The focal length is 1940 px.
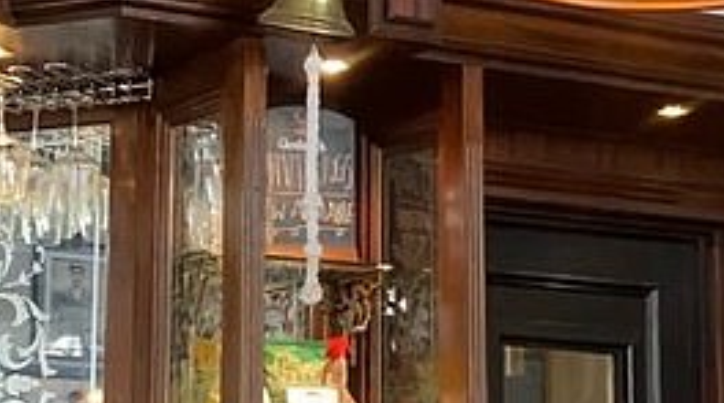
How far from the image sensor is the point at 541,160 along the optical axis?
419cm

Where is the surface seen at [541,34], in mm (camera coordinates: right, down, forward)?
(332, -311, 3631)

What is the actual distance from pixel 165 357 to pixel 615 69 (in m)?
1.02

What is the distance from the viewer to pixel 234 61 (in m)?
3.33

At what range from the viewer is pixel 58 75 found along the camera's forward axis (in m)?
3.56

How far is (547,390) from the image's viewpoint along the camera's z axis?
14.3 feet

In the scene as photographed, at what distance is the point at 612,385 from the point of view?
4.48 meters

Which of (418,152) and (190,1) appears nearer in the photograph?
(190,1)

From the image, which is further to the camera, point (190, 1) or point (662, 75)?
point (662, 75)

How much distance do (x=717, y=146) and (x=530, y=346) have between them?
2.01 feet

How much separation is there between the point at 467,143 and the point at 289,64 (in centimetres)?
39

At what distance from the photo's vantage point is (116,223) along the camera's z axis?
362 centimetres

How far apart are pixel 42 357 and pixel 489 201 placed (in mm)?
1065

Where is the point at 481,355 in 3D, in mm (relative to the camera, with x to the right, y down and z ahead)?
(217, 281, 3580)

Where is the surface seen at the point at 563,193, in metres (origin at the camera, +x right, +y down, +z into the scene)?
(0.44, -0.02, 4.25)

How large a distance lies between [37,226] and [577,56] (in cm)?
107

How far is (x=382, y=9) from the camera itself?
3351 mm

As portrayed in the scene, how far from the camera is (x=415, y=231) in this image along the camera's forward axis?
12.4ft

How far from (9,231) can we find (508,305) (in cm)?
118

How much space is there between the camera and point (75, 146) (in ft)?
12.1

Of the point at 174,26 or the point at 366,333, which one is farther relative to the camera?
the point at 366,333
